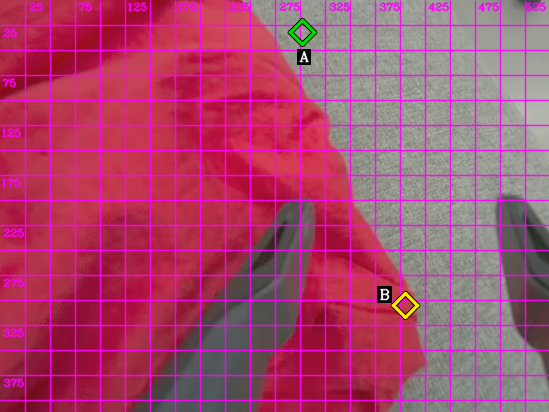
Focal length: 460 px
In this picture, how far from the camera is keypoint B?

13.3 cm.

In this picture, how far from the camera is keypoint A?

19.1 cm.

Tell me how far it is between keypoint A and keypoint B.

12.1 cm.

